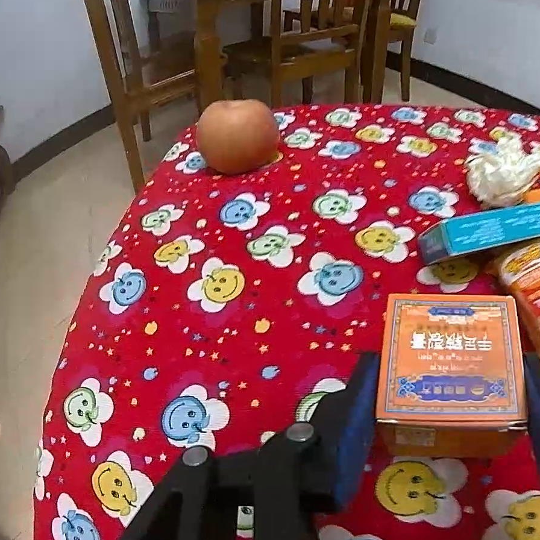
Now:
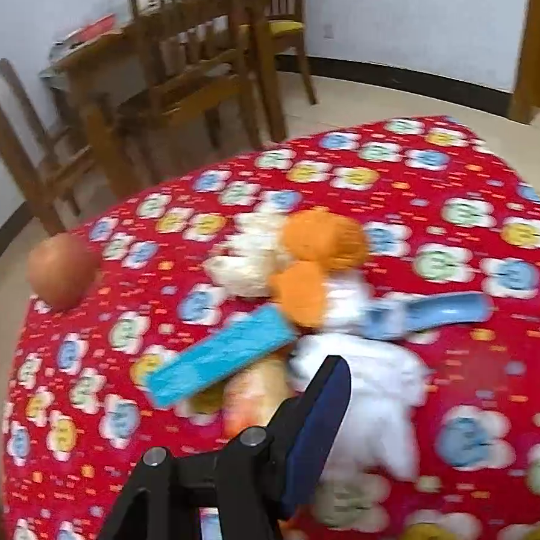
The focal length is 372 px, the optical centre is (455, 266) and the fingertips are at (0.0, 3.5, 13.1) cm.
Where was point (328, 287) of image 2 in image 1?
out of view
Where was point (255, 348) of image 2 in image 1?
out of view
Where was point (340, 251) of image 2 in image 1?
out of view
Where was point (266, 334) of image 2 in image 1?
out of view
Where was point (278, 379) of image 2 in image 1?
out of view
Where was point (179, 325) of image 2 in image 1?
[412, 211]
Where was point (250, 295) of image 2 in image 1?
[494, 202]
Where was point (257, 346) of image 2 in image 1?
out of view
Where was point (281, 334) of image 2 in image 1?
out of view
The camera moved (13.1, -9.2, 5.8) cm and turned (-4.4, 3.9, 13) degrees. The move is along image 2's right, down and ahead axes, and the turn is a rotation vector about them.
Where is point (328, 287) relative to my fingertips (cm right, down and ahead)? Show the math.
In image 1: out of view, so can't triangulate
Depth ≈ 19.9 cm
Right of the camera ≈ -7.1 cm
Down from the camera ≈ 1.2 cm
From the fingertips = (right, down, depth) − fingertips = (-7.1, 1.2, 19.9) − (0.0, 3.5, 13.1) = (-7.1, -2.3, 6.8) cm
Would closing now pinch that exact spot? no
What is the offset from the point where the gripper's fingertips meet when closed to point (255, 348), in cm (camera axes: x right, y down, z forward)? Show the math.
In image 1: out of view, so can't triangulate
Depth ≈ 15.8 cm
Right of the camera ≈ -9.6 cm
Down from the camera ≈ 4.0 cm
From the fingertips = (right, down, depth) − fingertips = (-9.6, 4.0, 15.8) − (0.0, 3.5, 13.1) = (-9.6, 0.5, 2.7) cm
Would closing now pinch that exact spot? no
